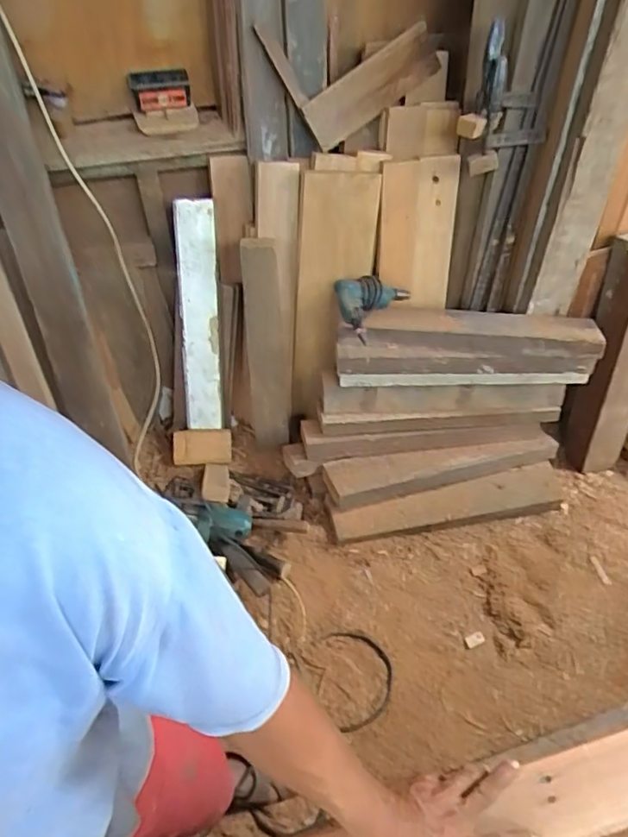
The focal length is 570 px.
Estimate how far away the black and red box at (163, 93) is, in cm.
129.8
